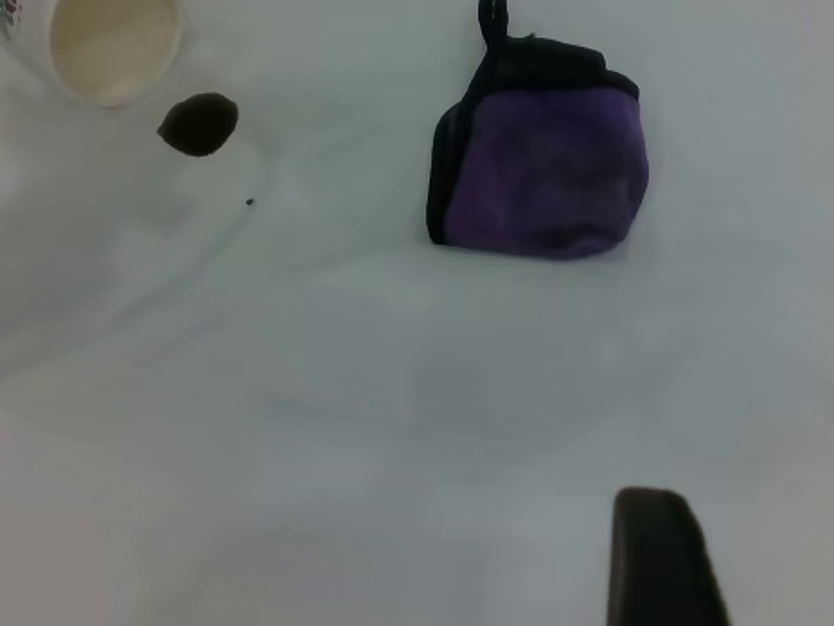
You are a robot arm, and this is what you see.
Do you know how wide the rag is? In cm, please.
Approximately 11.4 cm.
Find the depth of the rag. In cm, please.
Approximately 56.1 cm.
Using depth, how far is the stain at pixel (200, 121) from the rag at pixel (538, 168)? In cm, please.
Approximately 19.7 cm.
